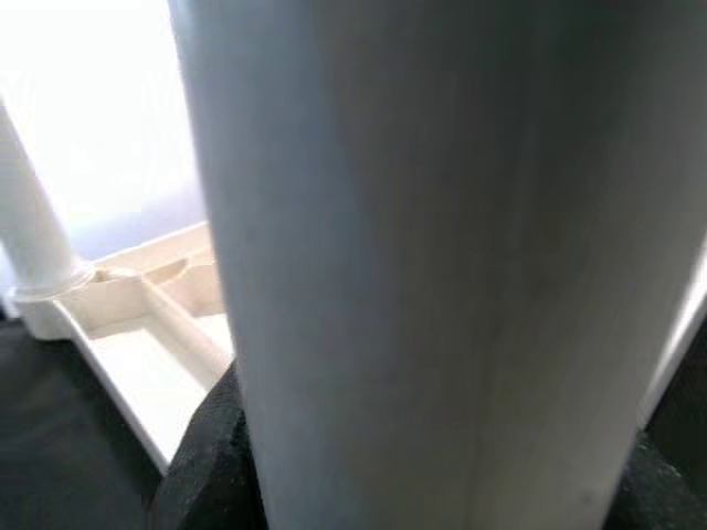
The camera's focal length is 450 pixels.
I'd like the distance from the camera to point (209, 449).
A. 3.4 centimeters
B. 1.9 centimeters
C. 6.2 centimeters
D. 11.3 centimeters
C
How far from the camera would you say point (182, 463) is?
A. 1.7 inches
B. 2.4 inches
B
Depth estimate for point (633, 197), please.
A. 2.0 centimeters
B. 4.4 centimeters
B
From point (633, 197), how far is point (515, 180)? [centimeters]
1.2 centimeters
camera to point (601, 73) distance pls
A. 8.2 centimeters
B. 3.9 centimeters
B
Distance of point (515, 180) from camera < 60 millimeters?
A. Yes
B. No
A
